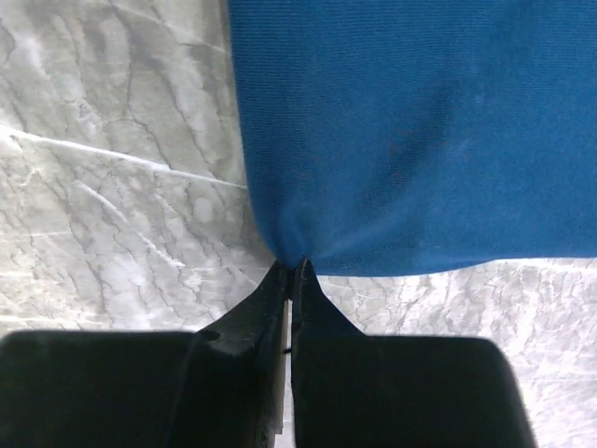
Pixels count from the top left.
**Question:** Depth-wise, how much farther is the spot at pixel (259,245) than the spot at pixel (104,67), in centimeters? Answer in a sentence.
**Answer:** That's about 4 centimeters.

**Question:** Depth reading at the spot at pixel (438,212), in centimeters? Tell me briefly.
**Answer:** Around 15 centimeters.

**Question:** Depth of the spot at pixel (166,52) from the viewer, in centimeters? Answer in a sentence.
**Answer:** The spot at pixel (166,52) sits about 10 centimeters away.

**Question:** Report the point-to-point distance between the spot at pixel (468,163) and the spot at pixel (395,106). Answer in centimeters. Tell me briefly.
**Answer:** Around 4 centimeters.

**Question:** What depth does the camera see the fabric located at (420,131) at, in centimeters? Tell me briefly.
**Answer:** 13 centimeters.

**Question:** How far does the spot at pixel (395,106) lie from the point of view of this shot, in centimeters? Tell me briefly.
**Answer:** Depth: 12 centimeters.

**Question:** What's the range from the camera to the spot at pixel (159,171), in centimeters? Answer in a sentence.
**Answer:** That's 12 centimeters.

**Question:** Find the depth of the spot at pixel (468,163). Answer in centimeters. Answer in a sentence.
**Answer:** I'd estimate 14 centimeters.

